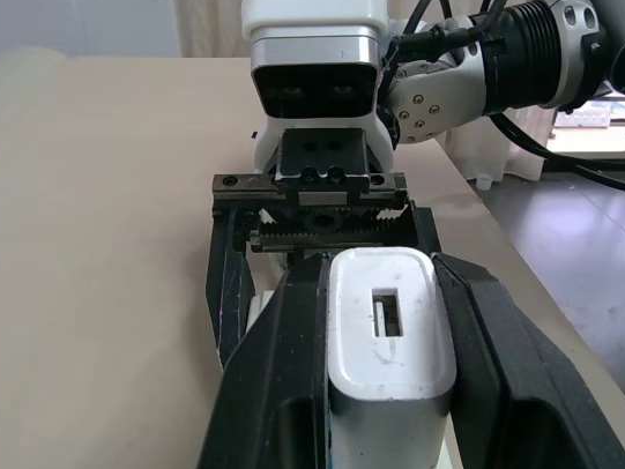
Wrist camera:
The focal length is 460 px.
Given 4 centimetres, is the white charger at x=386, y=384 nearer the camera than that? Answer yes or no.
no
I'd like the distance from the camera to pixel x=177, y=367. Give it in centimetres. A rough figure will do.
18 centimetres from the camera.
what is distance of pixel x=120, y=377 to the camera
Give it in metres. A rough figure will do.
Close to 0.18 metres.
